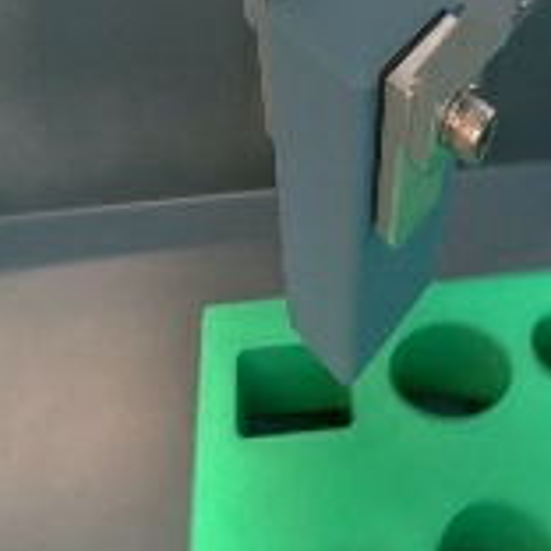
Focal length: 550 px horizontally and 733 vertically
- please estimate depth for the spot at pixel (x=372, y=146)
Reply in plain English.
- The spot at pixel (x=372, y=146) appears at a camera distance of 4.7 inches.
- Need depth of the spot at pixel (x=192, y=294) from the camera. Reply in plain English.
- Looking through the camera, the spot at pixel (x=192, y=294) is about 13.3 inches away.
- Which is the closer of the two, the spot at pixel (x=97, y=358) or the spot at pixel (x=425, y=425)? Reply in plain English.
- Weighing the spot at pixel (x=97, y=358) against the spot at pixel (x=425, y=425) for camera distance, the nearer is the spot at pixel (x=425, y=425).
